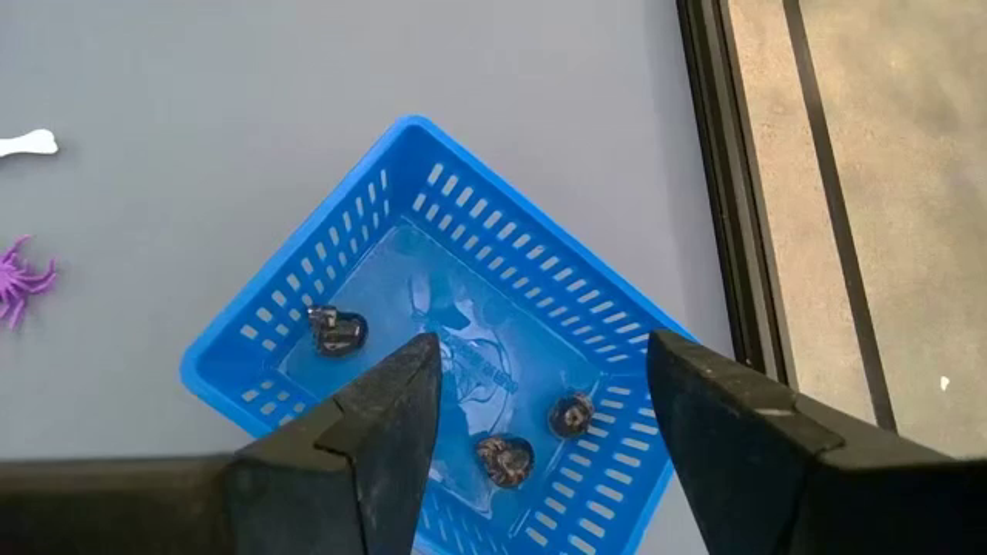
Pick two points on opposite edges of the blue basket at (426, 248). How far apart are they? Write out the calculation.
Physical size ≈ 15.1 cm
Opposite edges: (290, 238), (646, 527)
Size in the image = √((646 - 290)² + (527 - 238)²) = 459 px
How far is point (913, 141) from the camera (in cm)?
157.8
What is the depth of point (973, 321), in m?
1.500
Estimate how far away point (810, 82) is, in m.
1.482
